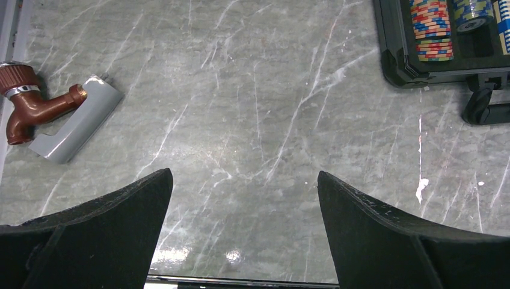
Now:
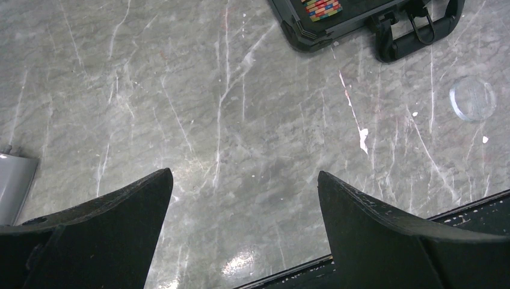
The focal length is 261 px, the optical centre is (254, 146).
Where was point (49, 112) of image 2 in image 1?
[147, 57]
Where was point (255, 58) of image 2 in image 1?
[346, 74]
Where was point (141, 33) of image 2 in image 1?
[251, 15]
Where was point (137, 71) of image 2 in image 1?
[235, 48]
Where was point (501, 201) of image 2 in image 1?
out of view
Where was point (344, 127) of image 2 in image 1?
[406, 170]
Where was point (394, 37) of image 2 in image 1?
[490, 102]
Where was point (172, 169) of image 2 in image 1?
[235, 148]
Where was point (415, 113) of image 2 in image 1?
[481, 183]
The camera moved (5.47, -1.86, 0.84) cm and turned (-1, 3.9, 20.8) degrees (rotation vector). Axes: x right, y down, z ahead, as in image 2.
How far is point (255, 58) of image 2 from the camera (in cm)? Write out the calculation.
In image 1: (346, 74)
Lens distortion: small
With the camera's turn undone = (346, 74) rotated by (1, -3.9, -20.8) degrees = (296, 46)
Disparity in x = 296 - 255 = 41 px
Pixels from centre = 296 - 254 = 42 px
Depth = (focal length * move right - pixels from centre * move ahead) / disparity = (261 * 5.47 - 42 * 0.84) / 41 = (1427.67 - 35.28) / 41 = 1392.39 / 41 = 34.0 cm
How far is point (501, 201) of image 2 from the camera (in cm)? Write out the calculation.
In image 1: out of view, so can't triangulate
Estimated depth ≈ 34.5 cm
